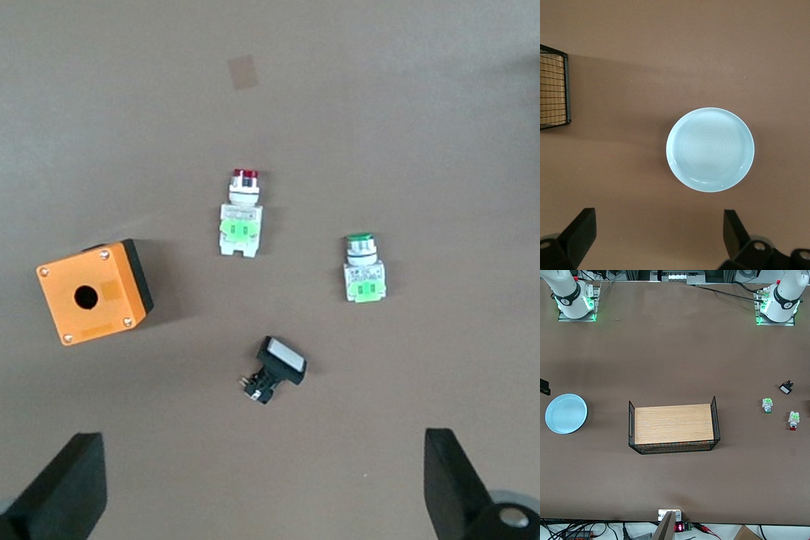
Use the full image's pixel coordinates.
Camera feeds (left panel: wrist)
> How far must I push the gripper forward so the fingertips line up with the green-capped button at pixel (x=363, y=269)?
Roughly 0.355 meters
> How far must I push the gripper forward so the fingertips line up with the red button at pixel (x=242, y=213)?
Roughly 0.352 meters
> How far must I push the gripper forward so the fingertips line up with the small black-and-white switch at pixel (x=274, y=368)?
Roughly 0.358 meters
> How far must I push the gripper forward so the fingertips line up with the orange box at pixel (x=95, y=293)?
Roughly 0.329 meters
